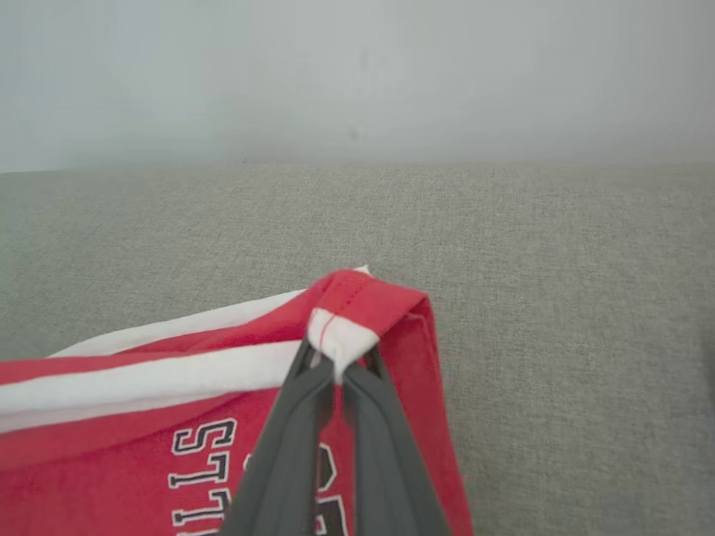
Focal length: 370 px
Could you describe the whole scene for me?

A gripper with dark fingers is at a folded part of a red garment with white trim and black-and-white lettering. The garment lies on a plain grey textured surface, and a pale, blank background stretches across the top of the view.

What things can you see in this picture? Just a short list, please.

Red and white jersey, gripper fingers, grey textured surface, pale wall

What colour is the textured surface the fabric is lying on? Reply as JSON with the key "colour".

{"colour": "grey"}

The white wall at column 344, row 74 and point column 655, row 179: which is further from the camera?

white wall at column 344, row 74

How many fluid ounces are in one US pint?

There are 16 US fluid ounces in one US pint.

